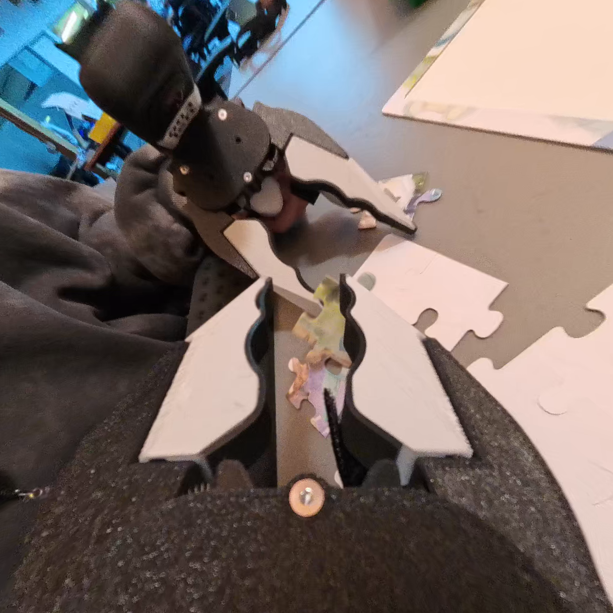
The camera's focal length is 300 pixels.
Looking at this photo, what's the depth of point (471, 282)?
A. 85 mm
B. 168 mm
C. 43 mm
B. 168 mm
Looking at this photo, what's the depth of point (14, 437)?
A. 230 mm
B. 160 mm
A. 230 mm
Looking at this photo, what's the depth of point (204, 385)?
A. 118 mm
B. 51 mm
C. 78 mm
C. 78 mm
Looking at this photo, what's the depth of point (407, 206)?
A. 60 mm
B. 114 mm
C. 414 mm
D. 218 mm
D. 218 mm
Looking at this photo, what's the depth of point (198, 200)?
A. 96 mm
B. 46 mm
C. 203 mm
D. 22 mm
C. 203 mm
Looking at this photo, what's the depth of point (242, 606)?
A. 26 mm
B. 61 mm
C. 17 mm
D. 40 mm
D. 40 mm
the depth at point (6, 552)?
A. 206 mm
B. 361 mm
A. 206 mm
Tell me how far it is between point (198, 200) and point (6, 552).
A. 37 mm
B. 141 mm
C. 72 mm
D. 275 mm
D. 275 mm
